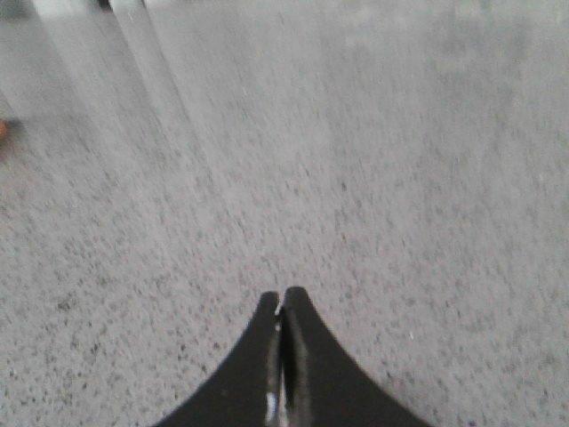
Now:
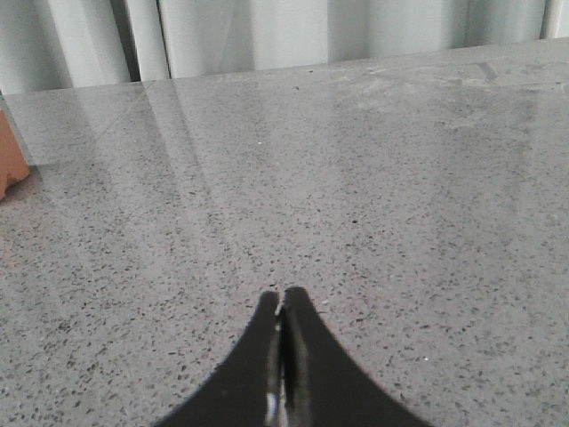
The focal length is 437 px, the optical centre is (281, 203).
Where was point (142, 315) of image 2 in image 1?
[139, 292]
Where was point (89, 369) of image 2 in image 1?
[92, 350]
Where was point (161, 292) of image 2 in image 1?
[155, 267]
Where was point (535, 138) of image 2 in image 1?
[527, 83]
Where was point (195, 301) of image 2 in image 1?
[189, 276]
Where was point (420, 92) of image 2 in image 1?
[413, 25]
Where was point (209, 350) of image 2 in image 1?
[206, 329]
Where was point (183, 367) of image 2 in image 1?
[182, 347]
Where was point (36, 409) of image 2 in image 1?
[46, 392]
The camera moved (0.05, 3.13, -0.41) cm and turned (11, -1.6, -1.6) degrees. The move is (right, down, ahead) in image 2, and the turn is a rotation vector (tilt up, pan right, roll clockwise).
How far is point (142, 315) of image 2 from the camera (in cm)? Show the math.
Same point in image 1: (139, 292)
Lens distortion: small
With the camera's turn undone = (139, 292) rotated by (-11, 1.6, 1.6) degrees = (141, 379)
Shift in y = 379 - 315 = 64 px
Pixels from centre = 379 - 203 = 176 px
Depth = (focal length * move down - pixels from centre * move ahead) / shift = (437 * 3.13 - 176 * (-0.41)) / 64 = (1367.81 - (-72.16)) / 64 = 1439.97 / 64 = 22.5 cm
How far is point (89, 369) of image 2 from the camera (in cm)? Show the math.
Same point in image 1: (92, 350)
Lens distortion: small
With the camera's turn undone = (92, 350) rotated by (-11, 1.6, 1.6) degrees = (85, 443)
Shift in y = 443 - 369 = 74 px
Pixels from centre = 443 - 203 = 240 px
Depth = (focal length * move down - pixels from centre * move ahead) / shift = (437 * 3.13 - 240 * (-0.41)) / 74 = (1367.81 - (-98.4)) / 74 = 1466.21 / 74 = 19.8 cm
